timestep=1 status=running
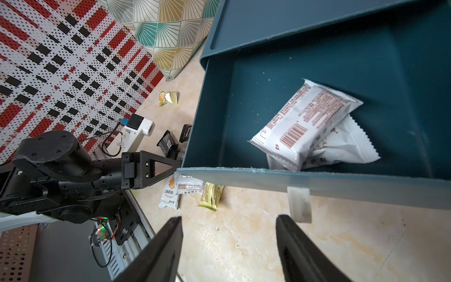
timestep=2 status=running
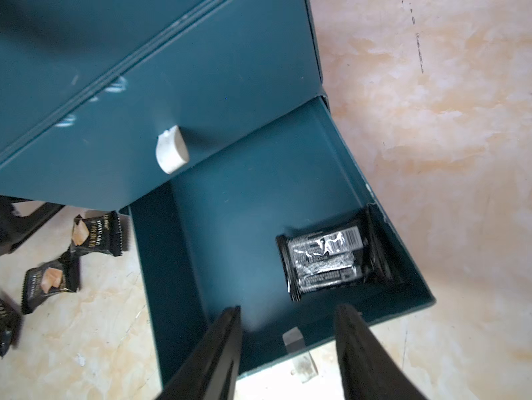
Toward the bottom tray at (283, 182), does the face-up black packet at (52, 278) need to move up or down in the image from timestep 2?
Up.
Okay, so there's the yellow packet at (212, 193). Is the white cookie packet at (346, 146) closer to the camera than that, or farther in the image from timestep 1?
Closer.
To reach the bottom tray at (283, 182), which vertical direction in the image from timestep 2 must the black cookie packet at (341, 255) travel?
Up.
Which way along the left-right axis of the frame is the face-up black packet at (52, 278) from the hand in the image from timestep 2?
Left.
